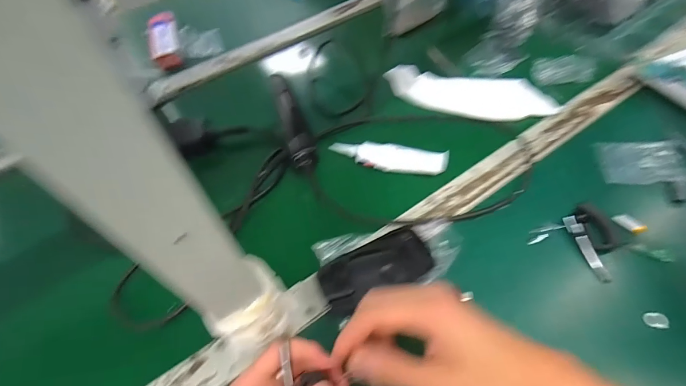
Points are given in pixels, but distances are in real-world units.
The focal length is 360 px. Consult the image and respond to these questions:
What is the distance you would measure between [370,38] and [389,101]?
17.0cm

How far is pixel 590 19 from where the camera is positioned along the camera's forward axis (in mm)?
612

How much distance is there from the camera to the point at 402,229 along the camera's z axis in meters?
0.386

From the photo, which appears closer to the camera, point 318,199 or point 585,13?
point 318,199

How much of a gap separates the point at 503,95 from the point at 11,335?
2.978 feet

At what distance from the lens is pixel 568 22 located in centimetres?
61.1

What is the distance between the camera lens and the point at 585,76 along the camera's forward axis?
524 millimetres

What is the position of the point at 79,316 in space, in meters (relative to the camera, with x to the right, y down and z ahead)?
(-0.583, 0.273, 0.786)

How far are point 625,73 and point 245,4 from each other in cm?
84.9

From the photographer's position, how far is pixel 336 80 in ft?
1.895

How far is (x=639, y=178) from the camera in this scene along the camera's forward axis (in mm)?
422

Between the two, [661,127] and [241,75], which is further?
[241,75]

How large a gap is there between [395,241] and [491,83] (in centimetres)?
30.8

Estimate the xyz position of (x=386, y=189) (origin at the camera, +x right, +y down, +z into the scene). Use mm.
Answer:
(64, -5, 519)

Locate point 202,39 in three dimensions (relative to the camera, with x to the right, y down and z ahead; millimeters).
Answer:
(-256, -281, 651)

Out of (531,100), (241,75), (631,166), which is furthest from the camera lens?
(241,75)

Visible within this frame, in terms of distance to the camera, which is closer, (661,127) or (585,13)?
(661,127)

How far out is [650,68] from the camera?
516 mm

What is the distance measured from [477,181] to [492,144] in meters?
0.104

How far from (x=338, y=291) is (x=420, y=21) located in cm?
52.2

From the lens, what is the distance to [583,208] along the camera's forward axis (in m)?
0.395

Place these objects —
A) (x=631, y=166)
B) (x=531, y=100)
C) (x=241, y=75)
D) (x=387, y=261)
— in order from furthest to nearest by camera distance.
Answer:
(x=241, y=75) → (x=531, y=100) → (x=631, y=166) → (x=387, y=261)

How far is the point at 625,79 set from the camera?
51.4 centimetres
